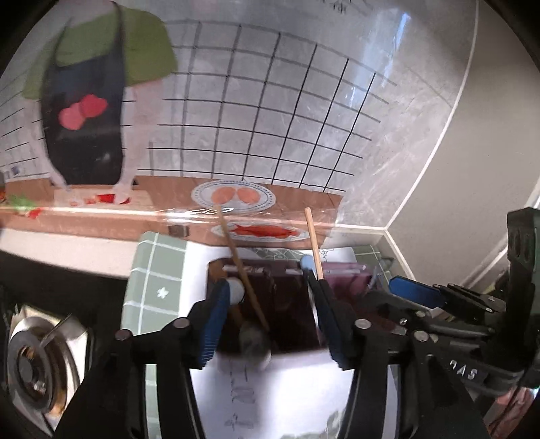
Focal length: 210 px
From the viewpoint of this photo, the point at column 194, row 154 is 22.9 cm away.
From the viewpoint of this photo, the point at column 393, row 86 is 18.8 cm away.
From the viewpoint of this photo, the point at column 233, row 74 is 16.9 cm away.
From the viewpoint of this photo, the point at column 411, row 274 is 31.6 cm away.
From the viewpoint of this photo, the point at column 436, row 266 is 26.5 cm away.
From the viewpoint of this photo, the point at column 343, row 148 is 25.3 cm away.
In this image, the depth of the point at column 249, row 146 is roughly 23.4 cm.
